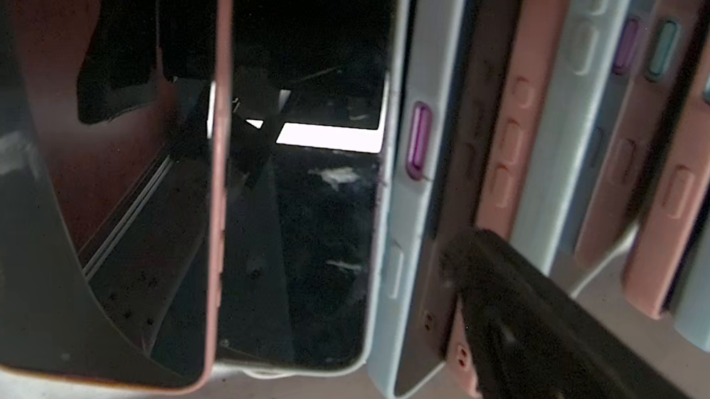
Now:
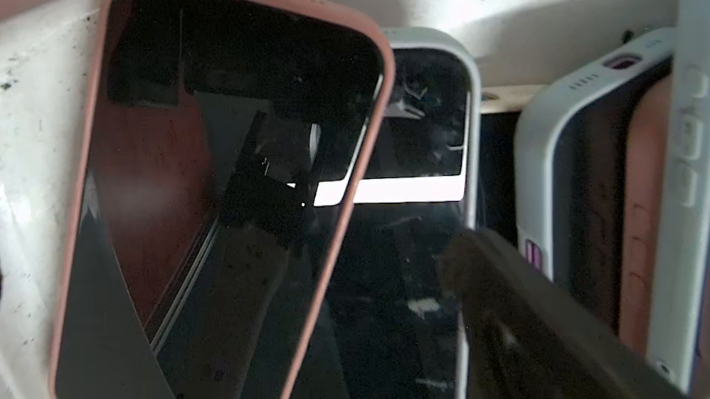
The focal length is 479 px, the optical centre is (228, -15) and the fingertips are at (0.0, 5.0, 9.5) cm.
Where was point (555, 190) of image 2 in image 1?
[457, 43]
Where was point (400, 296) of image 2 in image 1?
[314, 166]
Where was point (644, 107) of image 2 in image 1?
out of view
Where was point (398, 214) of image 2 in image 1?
[316, 65]
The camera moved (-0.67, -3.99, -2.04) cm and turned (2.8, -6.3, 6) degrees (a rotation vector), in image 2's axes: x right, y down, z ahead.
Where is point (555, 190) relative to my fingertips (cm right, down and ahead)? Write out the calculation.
Same point in image 1: (457, 43)
Lens distortion: small
Corrected for the turn = (457, 43) rotated by (-2.8, 6.3, -6) degrees = (534, 42)
Shift in y = 42 - 190 = -148 px
Pixels from centre = 42 - (-15) = 57 px
Depth = (focal length · move down - pixels from centre · move ahead) / shift = (479 · (-3.99) - 57 · (-2.04)) / (-148) = (-1911.21 - (-116.28)) / (-148) = -1794.93 / (-148) = 12.1 cm
Right of the camera ≈ 8.3 cm
Down from the camera ≈ 4.9 cm
From the fingertips = (right, down, depth) - fingertips = (8.3, 4.9, 12.1) - (0.0, 5.0, 9.5) = (8.3, -0.1, 2.6) cm
Between the fingers? no
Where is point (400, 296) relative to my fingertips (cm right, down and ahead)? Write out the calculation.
Same point in image 1: (314, 166)
Lens distortion: small
Corrected for the turn = (314, 166) rotated by (-2.8, 6.3, -6) degrees = (393, 186)
Shift in y = 186 - 296 = -110 px
Pixels from centre = 186 - (-15) = 201 px
Depth = (focal length · move down - pixels from centre · move ahead) / shift = (479 · (-3.99) - 201 · (-2.04)) / (-110) = (-1911.21 - (-410.04)) / (-110) = -1501.17 / (-110) = 13.6 cm
Right of the camera ≈ 4.9 cm
Down from the camera ≈ 8.3 cm
From the fingertips = (right, down, depth) - fingertips = (4.9, 8.3, 13.6) - (0.0, 5.0, 9.5) = (4.9, 3.3, 4.1) cm
Between the fingers? no
